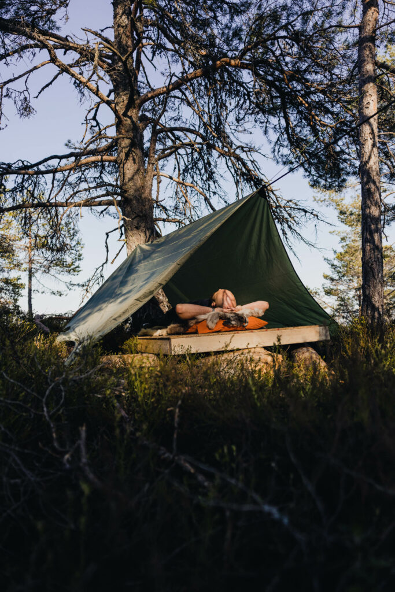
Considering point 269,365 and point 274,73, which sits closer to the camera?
point 269,365

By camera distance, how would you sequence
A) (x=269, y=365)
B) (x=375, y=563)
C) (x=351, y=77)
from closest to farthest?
(x=375, y=563)
(x=269, y=365)
(x=351, y=77)

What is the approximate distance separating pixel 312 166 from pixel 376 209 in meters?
1.74

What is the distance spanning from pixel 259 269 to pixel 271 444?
16.1 feet

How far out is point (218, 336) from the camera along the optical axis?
15.2 ft

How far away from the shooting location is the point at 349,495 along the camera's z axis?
4.40ft

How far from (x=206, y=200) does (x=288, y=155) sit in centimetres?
186

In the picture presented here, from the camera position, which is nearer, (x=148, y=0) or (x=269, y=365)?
(x=269, y=365)

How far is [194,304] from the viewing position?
5.56 metres

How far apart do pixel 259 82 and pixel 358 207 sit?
16.0 metres

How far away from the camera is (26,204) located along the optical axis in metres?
6.82

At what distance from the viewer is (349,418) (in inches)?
78.4

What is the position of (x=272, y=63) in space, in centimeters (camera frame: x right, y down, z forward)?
(128, -399, 681)

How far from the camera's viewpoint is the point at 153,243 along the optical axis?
21.1ft

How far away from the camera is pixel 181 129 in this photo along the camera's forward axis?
8273 mm

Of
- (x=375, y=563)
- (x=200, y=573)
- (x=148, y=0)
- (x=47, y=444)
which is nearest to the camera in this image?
(x=375, y=563)

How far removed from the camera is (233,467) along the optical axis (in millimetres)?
1742

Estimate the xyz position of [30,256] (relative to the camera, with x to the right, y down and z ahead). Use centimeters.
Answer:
(-307, -72, 730)

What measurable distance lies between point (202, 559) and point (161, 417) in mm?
1157

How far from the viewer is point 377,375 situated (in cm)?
270

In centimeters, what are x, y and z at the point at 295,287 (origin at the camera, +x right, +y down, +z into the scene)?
(163, -14, 661)

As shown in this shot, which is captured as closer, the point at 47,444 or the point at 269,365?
the point at 47,444

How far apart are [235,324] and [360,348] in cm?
158
